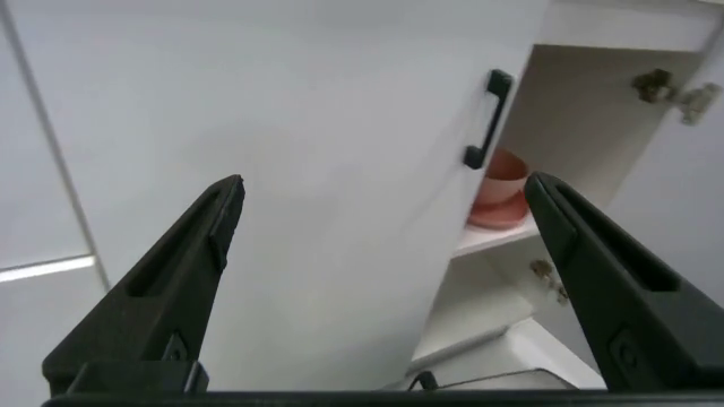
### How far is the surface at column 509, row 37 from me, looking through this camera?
approx. 33.1 centimeters

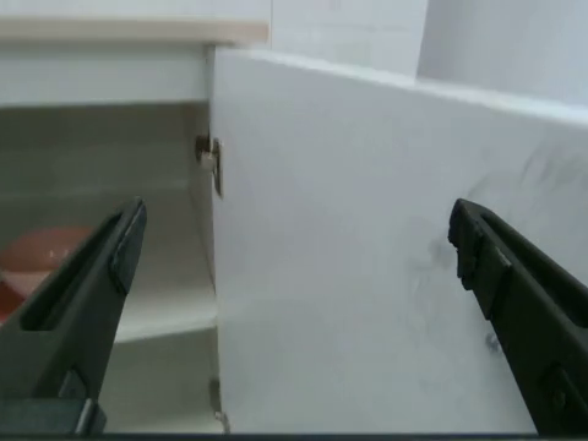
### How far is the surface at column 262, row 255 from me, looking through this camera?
approx. 32.4 centimeters

